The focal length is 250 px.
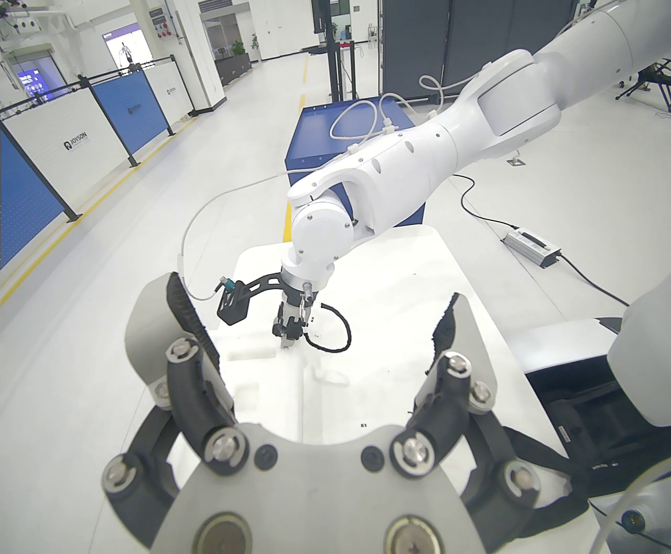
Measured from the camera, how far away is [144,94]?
3.703 m

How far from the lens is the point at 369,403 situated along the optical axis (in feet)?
1.411

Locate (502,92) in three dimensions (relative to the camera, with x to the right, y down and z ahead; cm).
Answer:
(19.9, -20.7, 25.7)

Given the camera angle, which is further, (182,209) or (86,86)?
(86,86)

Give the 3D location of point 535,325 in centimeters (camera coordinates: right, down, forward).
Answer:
(100.9, 20.3, 113.7)

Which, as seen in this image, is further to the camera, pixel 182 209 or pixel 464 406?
pixel 182 209

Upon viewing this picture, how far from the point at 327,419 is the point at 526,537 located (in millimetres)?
302

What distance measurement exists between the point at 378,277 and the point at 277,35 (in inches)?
297.98

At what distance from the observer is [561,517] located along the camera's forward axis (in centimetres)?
27.6

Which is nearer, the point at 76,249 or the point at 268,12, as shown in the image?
the point at 76,249

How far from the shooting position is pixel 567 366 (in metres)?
0.642

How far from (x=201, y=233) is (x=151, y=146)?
3358 mm

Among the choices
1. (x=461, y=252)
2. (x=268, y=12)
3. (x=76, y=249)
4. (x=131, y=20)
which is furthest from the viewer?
(x=268, y=12)

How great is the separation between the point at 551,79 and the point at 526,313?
49.70 inches

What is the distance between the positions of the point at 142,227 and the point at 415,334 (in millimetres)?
2572

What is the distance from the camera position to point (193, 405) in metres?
0.070

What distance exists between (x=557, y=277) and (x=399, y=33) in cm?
335.6

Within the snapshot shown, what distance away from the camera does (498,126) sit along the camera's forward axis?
272 mm

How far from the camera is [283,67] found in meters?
5.884

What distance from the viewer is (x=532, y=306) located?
1202mm

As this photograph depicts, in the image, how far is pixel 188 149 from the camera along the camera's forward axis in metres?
3.627

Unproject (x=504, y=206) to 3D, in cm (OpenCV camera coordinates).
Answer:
(134.4, -54.9, 178.8)

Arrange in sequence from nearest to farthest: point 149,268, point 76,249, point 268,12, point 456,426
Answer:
point 456,426 → point 149,268 → point 76,249 → point 268,12
